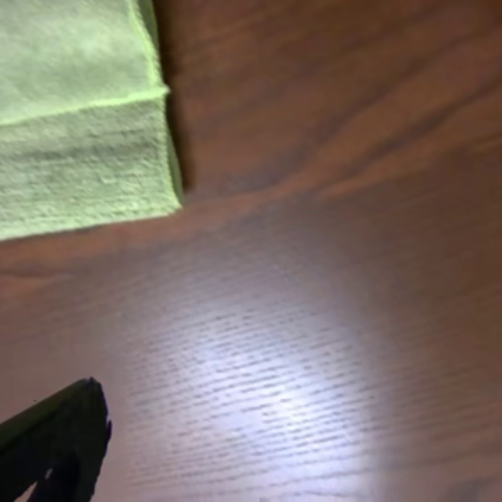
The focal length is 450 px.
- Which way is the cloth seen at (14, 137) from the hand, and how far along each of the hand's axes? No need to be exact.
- 14 cm left, 3 cm up, 15 cm forward
